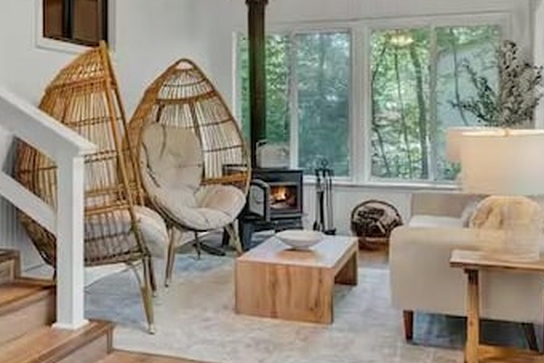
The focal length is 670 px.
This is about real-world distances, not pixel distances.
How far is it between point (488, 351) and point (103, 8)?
363cm

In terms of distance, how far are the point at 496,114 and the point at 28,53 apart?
3650 millimetres

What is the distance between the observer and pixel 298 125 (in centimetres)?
682

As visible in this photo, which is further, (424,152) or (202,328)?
(424,152)

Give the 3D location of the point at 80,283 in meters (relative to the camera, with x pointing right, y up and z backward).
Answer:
(-0.94, -0.50, -3.29)

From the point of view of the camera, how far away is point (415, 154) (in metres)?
6.53

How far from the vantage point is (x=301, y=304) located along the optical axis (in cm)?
392

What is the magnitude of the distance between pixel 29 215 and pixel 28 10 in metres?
1.41

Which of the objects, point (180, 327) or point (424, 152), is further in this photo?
point (424, 152)

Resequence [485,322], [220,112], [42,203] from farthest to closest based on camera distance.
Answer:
1. [220,112]
2. [485,322]
3. [42,203]

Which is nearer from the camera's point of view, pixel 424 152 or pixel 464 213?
pixel 464 213

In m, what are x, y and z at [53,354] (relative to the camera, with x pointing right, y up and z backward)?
(-0.96, -0.76, -2.97)

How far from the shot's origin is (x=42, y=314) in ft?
10.8

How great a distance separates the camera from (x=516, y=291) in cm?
321

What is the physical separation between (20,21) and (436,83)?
156 inches

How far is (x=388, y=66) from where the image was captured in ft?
21.5

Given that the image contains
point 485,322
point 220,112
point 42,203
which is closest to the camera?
point 42,203

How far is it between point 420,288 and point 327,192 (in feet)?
10.6

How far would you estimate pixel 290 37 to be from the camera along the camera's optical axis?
679cm

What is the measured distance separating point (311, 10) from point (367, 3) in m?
0.56

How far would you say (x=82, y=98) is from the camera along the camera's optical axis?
3987 millimetres

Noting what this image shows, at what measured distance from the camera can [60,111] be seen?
394 centimetres

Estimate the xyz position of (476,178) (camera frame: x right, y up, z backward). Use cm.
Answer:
(85, 2, -288)
